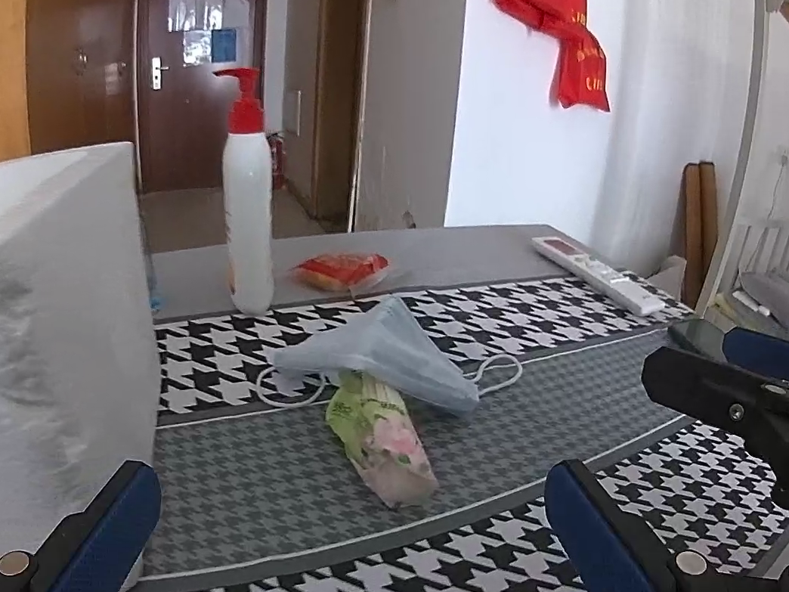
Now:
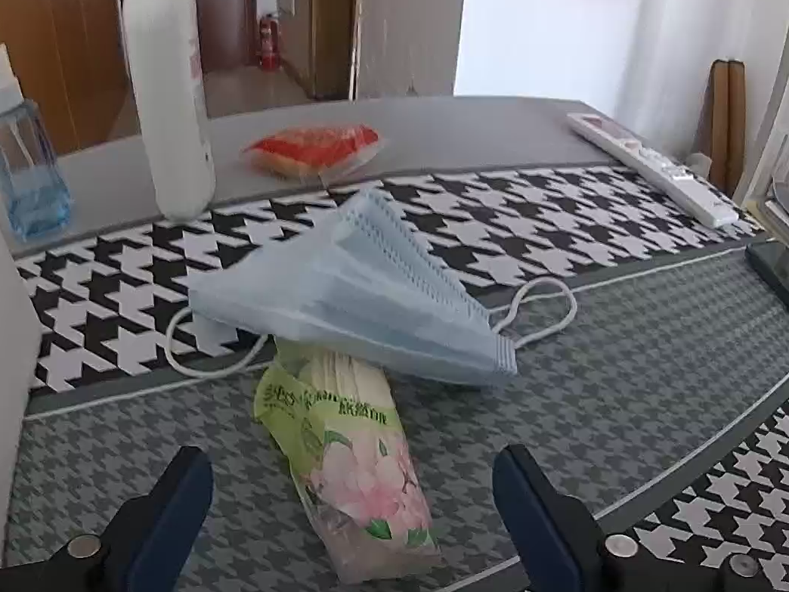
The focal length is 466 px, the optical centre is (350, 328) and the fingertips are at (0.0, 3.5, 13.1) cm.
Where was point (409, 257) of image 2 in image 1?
[417, 336]
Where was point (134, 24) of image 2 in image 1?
[234, 174]
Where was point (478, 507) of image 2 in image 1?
[459, 475]
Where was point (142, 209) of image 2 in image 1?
[221, 305]
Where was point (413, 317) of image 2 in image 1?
[420, 361]
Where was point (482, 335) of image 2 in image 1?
[456, 377]
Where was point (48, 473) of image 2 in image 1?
[180, 459]
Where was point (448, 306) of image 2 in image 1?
[439, 361]
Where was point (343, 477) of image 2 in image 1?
[385, 433]
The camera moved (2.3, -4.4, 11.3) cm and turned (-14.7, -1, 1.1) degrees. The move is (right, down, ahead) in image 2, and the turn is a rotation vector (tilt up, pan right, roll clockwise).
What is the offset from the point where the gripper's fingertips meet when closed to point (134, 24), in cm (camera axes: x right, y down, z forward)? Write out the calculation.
Same point in image 1: (234, 174)
Lens distortion: too large to triangulate
Depth ~ 17.3 cm
Right of the camera ~ -10.6 cm
Down from the camera ~ -14.8 cm
Offset = (right, down, depth) - fingertips = (-10.6, -14.8, 17.3) - (0.0, 3.5, 13.1) = (-10.6, -18.3, 4.2) cm
Between the fingers? no
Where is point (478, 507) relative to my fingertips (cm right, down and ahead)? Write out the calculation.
Same point in image 1: (459, 475)
Lens distortion: significant, but it mostly cancels in the depth
Corrected for the turn = (459, 475) rotated by (14.7, 1, -1.1) degrees = (464, 349)
Disparity in y = 349 - 507 = -158 px
Pixels from centre = 349 - 328 = 21 px
Depth = (focal length * move down - pixels from centre * move ahead) / disparity = (466 * (-4.4) - 21 * 11.3) / (-158) = (-2050.4 - 237.3) / (-158) = -2287.7 / (-158) = 14.5 cm
Right of the camera ~ 4.3 cm
Down from the camera ~ 6.0 cm
Offset = (right, down, depth) - fingertips = (4.3, 6.0, 14.5) - (0.0, 3.5, 13.1) = (4.3, 2.5, 1.4) cm
Between the fingers? no
